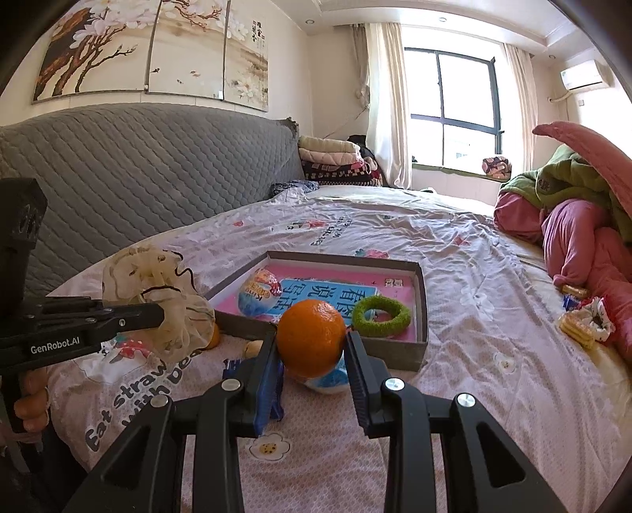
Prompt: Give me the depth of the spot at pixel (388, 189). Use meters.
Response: 1.619 m

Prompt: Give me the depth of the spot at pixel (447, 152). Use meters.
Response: 2.719 m

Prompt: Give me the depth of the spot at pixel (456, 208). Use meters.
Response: 1.068 m

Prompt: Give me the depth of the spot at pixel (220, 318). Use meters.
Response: 0.292 m

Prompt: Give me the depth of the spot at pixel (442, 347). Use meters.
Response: 0.254 m

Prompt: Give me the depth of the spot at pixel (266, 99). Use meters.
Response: 1.621 m

